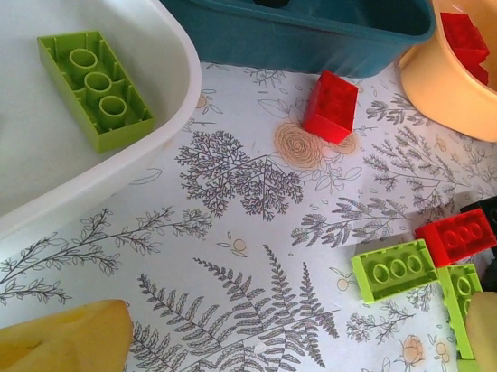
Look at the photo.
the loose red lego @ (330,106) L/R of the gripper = right
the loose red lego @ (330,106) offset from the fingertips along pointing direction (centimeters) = 19
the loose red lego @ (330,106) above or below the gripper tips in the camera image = above
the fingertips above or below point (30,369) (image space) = above
